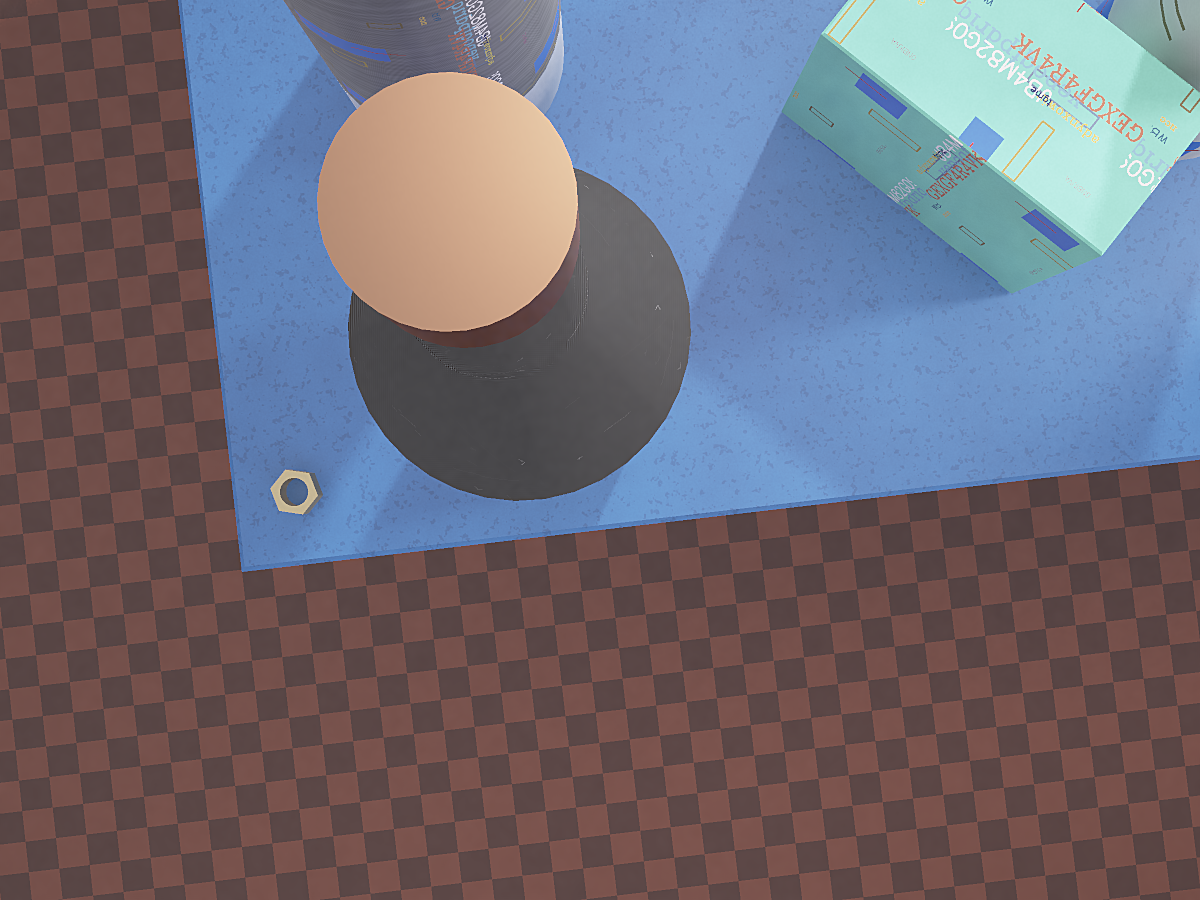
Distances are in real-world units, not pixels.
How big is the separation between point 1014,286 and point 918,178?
0.203 ft

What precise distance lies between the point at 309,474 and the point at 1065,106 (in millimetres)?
296

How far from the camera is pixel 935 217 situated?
41.3 cm

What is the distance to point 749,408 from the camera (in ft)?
1.396

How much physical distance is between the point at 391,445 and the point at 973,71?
0.248 metres

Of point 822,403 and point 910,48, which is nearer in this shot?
point 910,48

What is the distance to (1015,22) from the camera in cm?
35.0

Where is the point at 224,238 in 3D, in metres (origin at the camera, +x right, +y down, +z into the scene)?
(-0.148, -0.083, 0.426)

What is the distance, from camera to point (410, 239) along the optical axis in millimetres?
124

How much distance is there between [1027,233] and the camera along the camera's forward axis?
1.219 ft

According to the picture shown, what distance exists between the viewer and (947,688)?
1.235 m

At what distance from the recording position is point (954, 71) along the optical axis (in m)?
0.349

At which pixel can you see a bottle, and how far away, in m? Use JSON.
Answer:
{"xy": [480, 268], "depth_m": 0.124}

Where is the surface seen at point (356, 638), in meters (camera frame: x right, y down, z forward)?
(-0.278, 0.215, 1.234)

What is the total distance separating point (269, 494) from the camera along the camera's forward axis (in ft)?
1.392

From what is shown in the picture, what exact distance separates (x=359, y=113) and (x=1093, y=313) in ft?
1.231

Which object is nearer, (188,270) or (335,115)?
(335,115)

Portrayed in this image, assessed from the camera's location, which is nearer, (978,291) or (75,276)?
(978,291)
